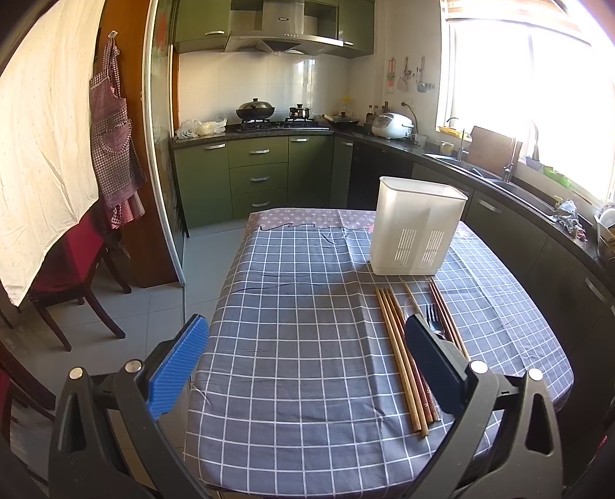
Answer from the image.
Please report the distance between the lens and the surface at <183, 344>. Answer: 8.2 centimetres
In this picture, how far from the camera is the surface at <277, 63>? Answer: 169.5 centimetres
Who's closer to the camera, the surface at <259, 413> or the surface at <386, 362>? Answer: the surface at <259, 413>
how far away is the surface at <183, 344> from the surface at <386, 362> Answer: 24.8 centimetres
